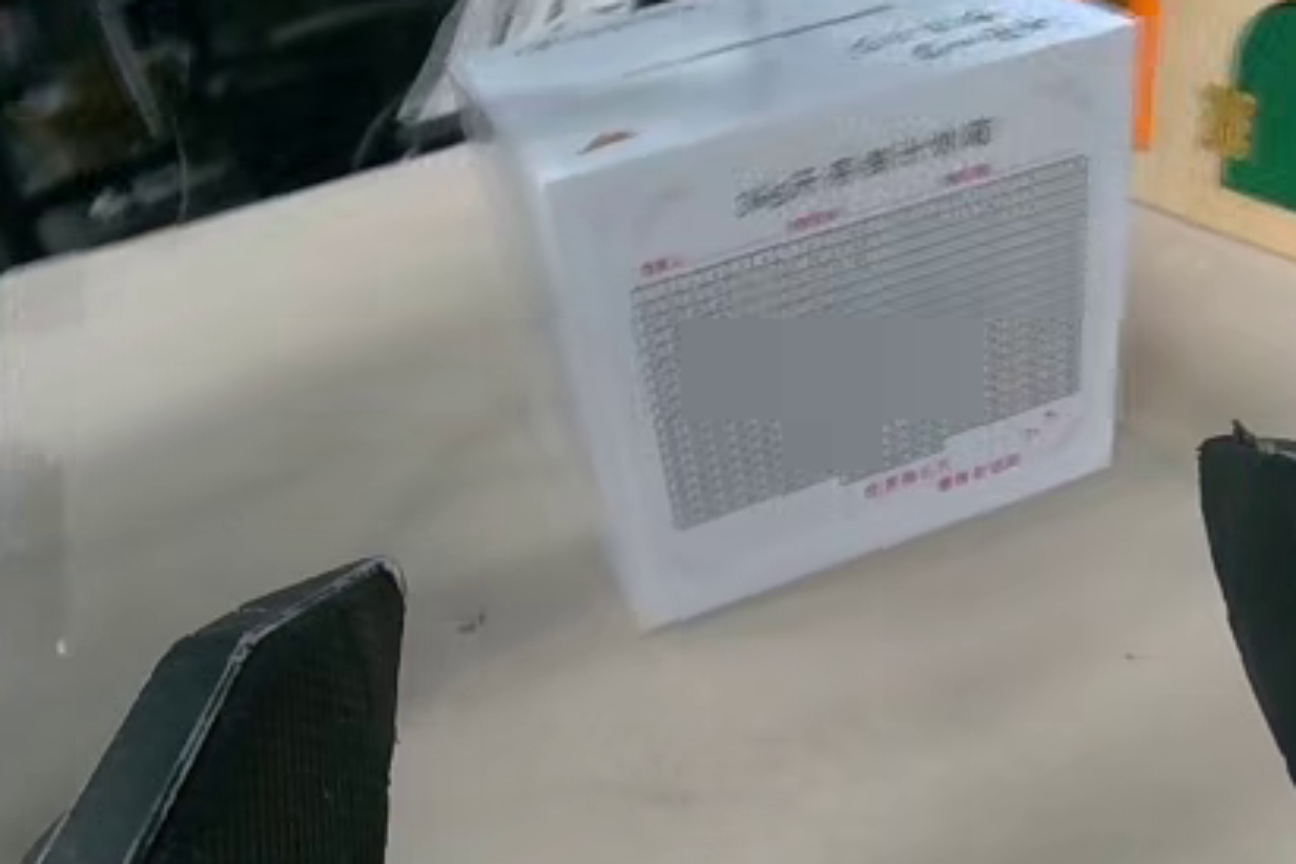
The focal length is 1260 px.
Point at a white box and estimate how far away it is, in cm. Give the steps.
Location: (824, 200)
Edge pixels: (555, 344), (1128, 159)
Apparent size = √((1128 - 555)² + (344 - 159)²) = 602 px
Real size ≈ 16.0 cm
Depth = focal length · real size / apparent size = 1260 · 16.0 / 602 = 33.5 cm
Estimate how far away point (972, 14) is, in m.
0.342
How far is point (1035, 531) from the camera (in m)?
0.399
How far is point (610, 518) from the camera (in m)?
0.352
